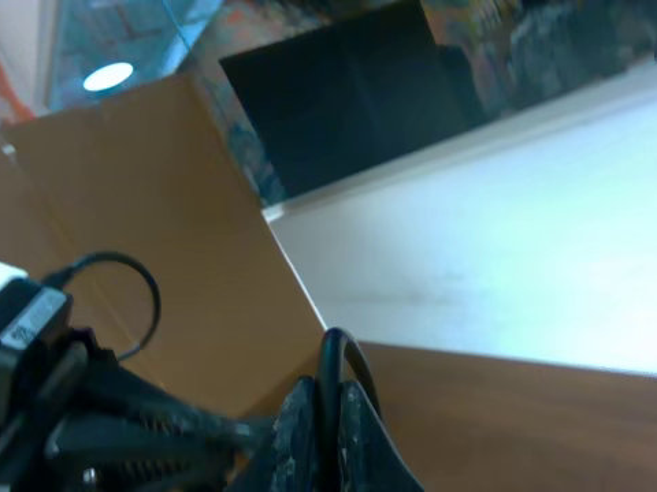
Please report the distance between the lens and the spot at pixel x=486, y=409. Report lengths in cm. roughly 68.9 cm
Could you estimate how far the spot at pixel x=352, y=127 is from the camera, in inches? roughly 52.3 in
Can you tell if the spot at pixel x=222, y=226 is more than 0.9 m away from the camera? yes
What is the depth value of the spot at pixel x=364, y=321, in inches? roughly 41.8 in
